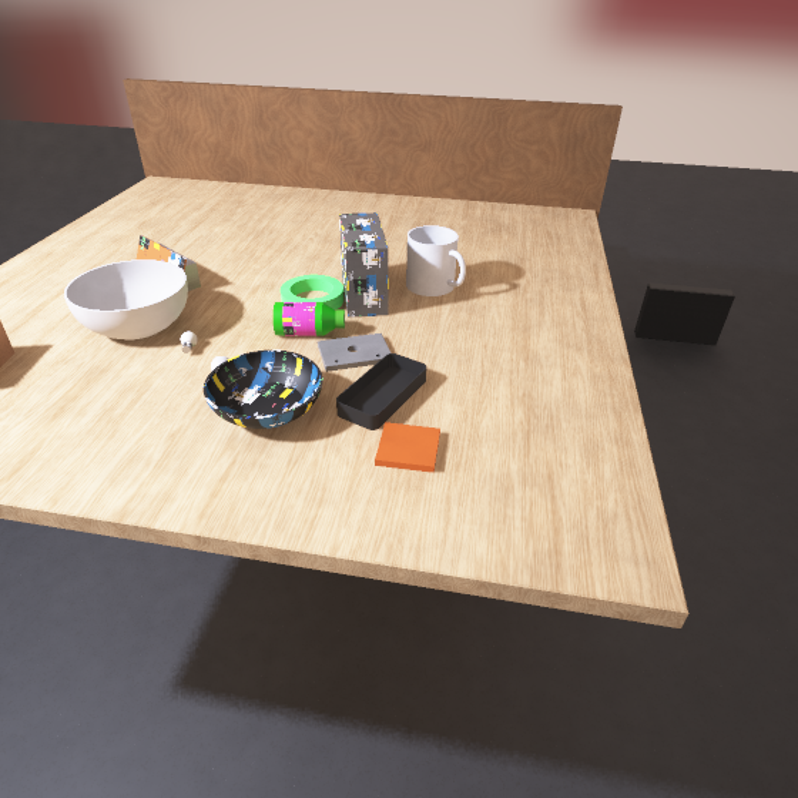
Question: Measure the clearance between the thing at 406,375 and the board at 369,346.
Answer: 1.2 cm

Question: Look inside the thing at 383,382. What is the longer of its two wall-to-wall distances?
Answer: 14.0 cm

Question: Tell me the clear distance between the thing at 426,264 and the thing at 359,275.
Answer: 4.8 cm

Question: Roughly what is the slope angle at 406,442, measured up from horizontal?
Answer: 0 degrees

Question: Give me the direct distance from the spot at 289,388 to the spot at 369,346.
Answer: 15.5 cm

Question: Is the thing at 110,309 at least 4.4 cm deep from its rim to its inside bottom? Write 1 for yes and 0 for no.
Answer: 1

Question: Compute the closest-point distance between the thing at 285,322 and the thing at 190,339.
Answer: 11.9 cm

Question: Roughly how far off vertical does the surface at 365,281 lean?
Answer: 0 degrees

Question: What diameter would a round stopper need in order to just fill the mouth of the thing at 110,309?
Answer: 17.4 cm

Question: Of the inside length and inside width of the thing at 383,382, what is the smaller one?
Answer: 6.4 cm

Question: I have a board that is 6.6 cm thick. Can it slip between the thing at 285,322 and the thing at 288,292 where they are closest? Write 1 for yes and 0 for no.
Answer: 0

